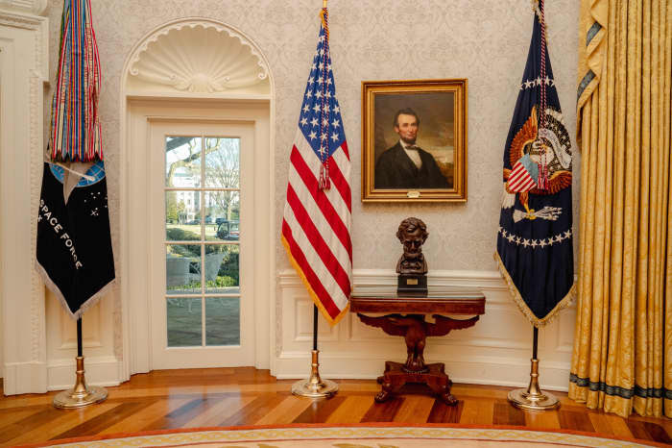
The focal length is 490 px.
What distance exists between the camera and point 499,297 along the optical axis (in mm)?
3893

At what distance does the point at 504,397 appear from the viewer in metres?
3.65

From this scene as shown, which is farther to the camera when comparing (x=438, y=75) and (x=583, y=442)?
(x=438, y=75)

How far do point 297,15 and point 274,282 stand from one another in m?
2.16

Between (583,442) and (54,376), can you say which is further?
(54,376)

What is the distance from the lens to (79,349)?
11.8 ft

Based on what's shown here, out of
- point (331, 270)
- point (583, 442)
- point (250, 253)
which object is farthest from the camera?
point (250, 253)

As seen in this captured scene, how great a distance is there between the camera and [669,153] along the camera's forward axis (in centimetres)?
328

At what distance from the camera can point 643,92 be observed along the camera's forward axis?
3297mm

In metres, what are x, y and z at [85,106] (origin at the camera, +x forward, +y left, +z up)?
(3.51, 1.78, 0.84)

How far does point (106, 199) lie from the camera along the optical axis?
362 cm

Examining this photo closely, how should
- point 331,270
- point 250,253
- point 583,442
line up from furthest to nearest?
1. point 250,253
2. point 331,270
3. point 583,442

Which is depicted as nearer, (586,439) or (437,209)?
(586,439)

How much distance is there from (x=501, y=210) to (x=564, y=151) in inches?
23.2

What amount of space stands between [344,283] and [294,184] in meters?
0.83

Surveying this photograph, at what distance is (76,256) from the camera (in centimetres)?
352

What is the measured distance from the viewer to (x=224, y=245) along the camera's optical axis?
435cm

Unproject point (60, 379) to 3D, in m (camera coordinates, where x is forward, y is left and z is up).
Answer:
(3.81, 2.13, -1.20)

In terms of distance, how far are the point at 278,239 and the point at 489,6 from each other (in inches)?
97.5

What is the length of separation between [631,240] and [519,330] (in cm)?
107

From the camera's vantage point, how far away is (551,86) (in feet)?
11.5

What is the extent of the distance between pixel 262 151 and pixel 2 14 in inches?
82.6

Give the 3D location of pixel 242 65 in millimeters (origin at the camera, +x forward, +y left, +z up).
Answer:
(4141, 786, 1327)
